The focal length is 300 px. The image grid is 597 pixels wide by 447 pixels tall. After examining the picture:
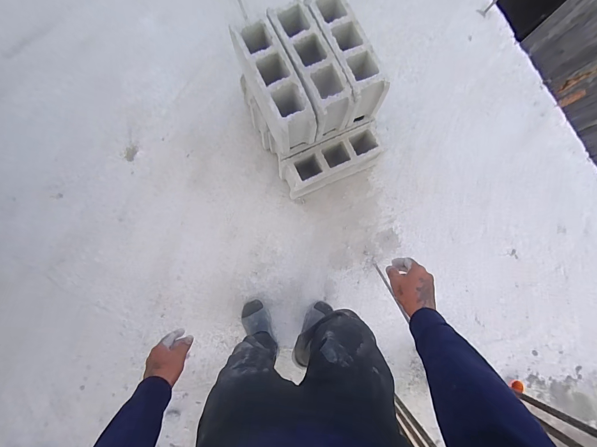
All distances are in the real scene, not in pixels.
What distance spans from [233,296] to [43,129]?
1.072 m

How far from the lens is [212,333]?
3.745 feet

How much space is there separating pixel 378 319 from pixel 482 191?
70.1 centimetres

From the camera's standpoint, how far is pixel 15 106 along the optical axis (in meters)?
1.261

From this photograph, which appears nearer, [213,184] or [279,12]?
[279,12]

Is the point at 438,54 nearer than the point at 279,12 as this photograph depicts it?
No

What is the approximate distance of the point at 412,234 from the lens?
1.224 metres

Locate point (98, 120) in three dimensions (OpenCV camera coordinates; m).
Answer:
(-0.832, -0.427, 1.229)

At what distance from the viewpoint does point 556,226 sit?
48.39 inches

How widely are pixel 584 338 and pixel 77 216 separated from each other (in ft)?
6.772

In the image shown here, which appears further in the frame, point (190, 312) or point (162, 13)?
point (162, 13)

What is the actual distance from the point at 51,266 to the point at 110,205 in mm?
318

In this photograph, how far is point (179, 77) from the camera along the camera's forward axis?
4.127 ft

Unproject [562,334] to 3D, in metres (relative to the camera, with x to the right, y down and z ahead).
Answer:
(1.064, 0.449, 1.190)

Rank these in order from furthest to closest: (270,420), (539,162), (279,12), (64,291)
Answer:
1. (539,162)
2. (64,291)
3. (279,12)
4. (270,420)

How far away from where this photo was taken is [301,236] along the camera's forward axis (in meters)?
1.196

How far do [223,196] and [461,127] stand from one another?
106.4cm

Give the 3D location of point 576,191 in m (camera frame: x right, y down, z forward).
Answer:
(1.159, -0.133, 1.230)

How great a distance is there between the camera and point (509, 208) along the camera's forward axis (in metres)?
1.245

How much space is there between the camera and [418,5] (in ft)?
4.304

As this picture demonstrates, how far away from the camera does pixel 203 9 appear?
1.283 metres

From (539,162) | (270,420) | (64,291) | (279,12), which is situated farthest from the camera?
(539,162)

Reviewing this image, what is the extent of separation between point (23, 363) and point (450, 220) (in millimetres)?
1731
